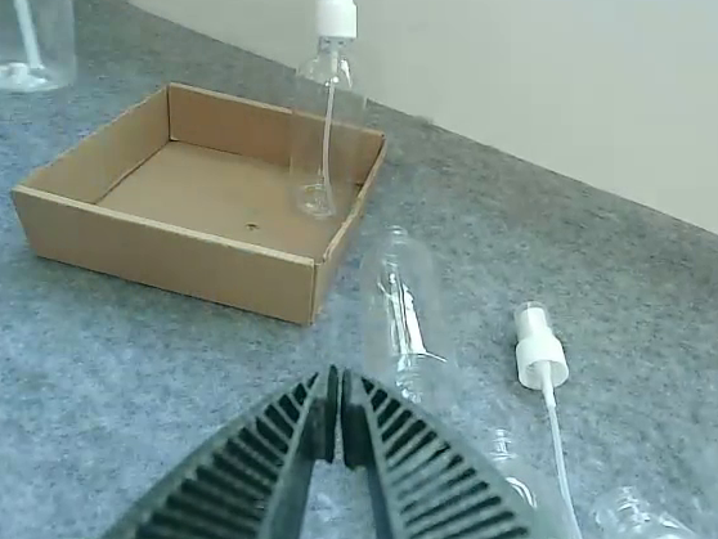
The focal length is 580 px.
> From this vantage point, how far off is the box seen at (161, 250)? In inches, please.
That's 11.0 in.
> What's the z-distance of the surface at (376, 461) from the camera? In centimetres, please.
9.6 cm.
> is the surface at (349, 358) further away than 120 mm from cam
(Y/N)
Y.
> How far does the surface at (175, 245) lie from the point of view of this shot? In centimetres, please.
The depth is 27.5 cm.
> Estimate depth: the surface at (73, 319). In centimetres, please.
It's about 27.7 cm away.
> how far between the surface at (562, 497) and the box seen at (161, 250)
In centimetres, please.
My estimate is 20.8 cm.
